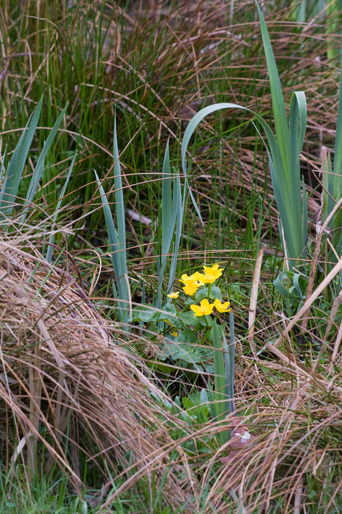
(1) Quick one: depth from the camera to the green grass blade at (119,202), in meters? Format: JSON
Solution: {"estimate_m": 1.469}
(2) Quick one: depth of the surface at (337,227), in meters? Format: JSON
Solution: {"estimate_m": 1.585}
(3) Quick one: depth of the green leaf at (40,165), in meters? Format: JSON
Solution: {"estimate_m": 1.481}
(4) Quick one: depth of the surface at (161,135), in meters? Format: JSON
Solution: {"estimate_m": 2.082}
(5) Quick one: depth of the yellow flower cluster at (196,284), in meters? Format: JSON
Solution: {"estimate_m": 1.428}
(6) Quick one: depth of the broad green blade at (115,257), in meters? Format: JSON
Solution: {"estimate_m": 1.459}
